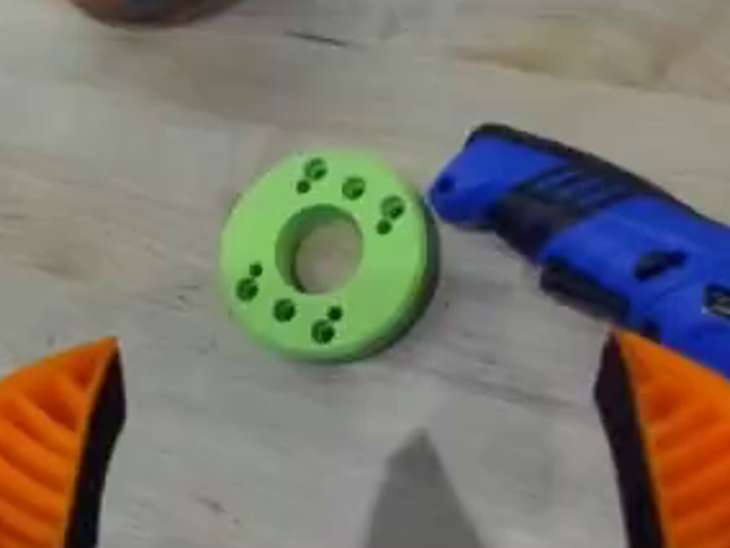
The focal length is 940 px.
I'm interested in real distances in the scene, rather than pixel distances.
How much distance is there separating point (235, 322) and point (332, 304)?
55mm

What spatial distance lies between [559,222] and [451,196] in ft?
0.142

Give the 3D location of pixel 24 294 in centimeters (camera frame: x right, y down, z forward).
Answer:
(-16.0, 1.0, 43.8)

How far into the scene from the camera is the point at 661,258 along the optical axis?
12.99 inches

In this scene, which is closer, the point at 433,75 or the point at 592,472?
the point at 592,472

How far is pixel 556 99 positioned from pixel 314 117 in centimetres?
10.6

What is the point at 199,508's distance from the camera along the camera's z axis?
39.1cm

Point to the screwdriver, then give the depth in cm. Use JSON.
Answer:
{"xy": [718, 315], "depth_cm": 31.8}

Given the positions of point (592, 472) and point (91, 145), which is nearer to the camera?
point (592, 472)

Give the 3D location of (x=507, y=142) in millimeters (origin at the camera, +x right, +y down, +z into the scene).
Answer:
(54, -50, 363)

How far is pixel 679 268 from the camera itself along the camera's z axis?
12.86 inches

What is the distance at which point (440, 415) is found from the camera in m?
0.376

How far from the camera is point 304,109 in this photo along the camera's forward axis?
42.6cm

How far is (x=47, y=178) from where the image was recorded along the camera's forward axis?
0.451 meters

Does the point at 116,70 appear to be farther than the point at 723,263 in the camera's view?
Yes

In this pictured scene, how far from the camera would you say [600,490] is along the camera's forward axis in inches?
13.91

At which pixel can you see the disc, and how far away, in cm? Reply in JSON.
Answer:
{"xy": [330, 253], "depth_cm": 40.3}

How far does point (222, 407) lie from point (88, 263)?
0.098 m

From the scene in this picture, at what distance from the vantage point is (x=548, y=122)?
1.298 ft
